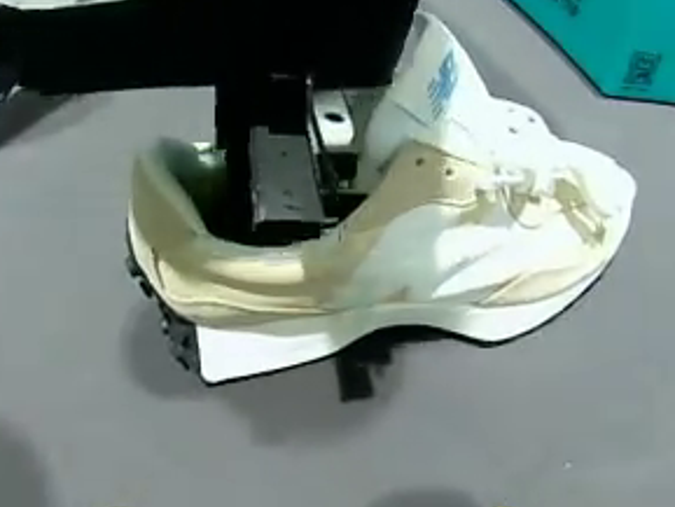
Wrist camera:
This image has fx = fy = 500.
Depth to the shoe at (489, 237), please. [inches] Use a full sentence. The shoe at (489, 237) sits 8.9 in from the camera.
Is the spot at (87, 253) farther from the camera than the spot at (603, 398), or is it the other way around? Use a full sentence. When the spot at (87, 253) and the spot at (603, 398) are compared by camera distance, the farther is the spot at (87, 253).
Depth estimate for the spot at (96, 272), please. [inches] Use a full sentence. Judging by eye, the spot at (96, 272) is 11.7 in from the camera.
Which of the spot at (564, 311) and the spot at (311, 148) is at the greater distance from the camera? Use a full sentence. As for the spot at (564, 311) and the spot at (311, 148), the farther away is the spot at (564, 311).
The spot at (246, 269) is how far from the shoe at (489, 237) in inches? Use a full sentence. The actual distance between the shoe at (489, 237) and the spot at (246, 269) is close to 4.4 in.
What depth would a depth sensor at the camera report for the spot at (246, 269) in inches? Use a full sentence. Looking through the camera, the spot at (246, 269) is about 7.7 in away.
